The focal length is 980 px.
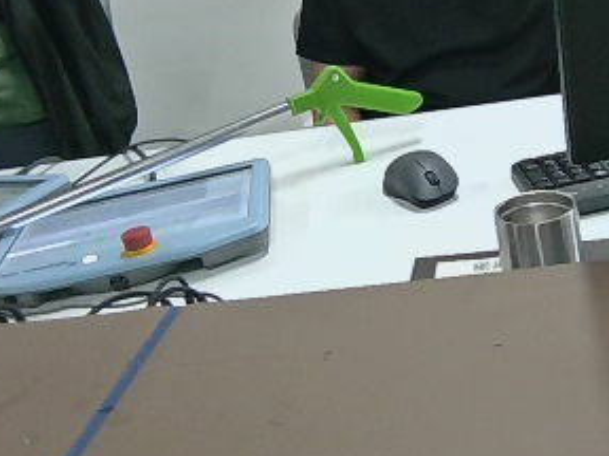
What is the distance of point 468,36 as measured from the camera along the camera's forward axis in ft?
4.731

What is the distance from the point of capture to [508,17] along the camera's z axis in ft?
4.671

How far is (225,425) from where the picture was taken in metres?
0.537

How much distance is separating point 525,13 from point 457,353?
3.240 feet

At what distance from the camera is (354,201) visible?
3.490 ft

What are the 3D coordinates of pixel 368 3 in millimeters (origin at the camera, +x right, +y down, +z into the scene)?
(98, -345, 1478)

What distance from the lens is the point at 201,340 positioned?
2.068 ft

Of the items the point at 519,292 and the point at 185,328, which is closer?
the point at 519,292

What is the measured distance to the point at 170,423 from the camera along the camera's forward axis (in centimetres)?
55.2

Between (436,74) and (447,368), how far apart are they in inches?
39.70

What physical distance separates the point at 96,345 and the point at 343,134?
1.894 feet

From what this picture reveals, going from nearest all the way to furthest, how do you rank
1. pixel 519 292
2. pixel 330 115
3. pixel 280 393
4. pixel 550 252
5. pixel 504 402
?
pixel 504 402, pixel 280 393, pixel 519 292, pixel 550 252, pixel 330 115

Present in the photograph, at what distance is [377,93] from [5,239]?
44.7 cm

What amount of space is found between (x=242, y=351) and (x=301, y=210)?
484 mm

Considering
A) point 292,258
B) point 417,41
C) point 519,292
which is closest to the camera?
point 519,292

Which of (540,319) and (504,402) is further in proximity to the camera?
(540,319)

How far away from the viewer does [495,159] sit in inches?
42.98

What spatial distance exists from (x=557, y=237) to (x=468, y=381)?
0.541ft

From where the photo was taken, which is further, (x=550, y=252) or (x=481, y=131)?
(x=481, y=131)

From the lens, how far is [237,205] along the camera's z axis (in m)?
1.041

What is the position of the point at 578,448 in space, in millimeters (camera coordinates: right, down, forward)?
(126, 102, 448)

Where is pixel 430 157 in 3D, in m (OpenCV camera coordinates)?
(0.135, -0.076, 1.040)

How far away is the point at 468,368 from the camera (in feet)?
1.738
